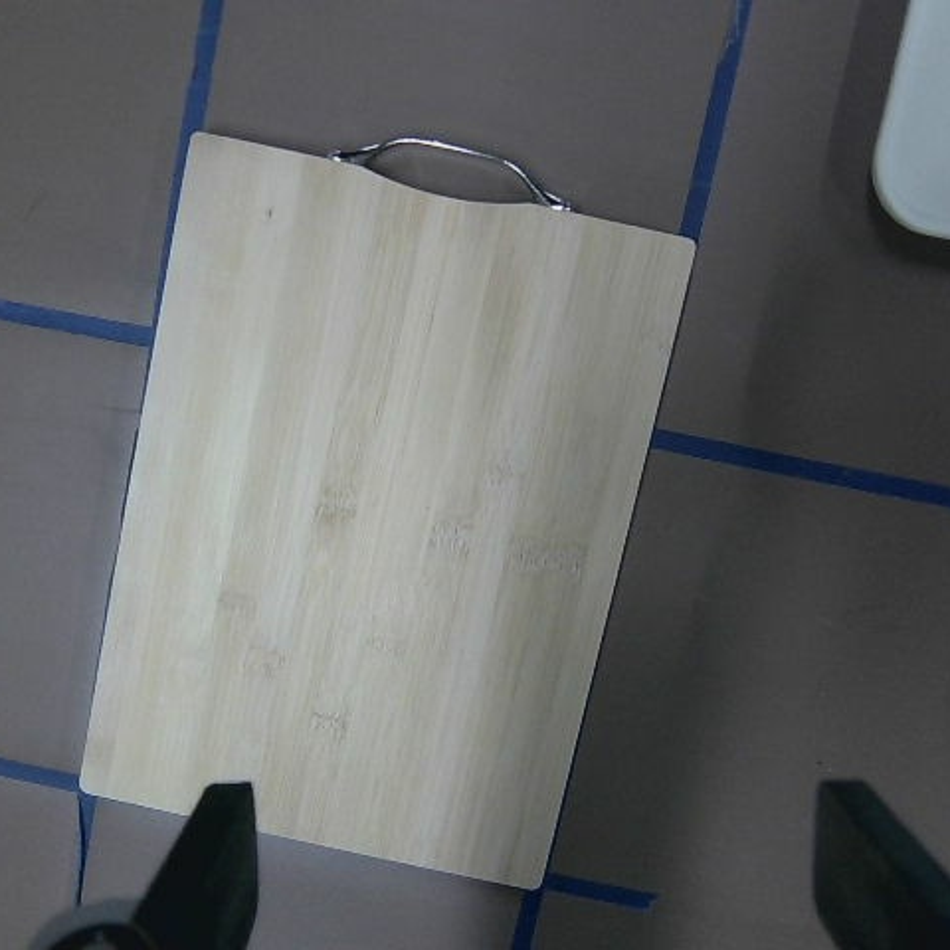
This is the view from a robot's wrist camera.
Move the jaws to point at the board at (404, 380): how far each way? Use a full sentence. In the wrist camera view, aligning the jaws with the board takes a move of 3.9 centimetres left and 7.2 centimetres up.
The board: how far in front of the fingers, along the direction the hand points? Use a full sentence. The fingertips would draw level with the board after a forward move of 28.8 centimetres.
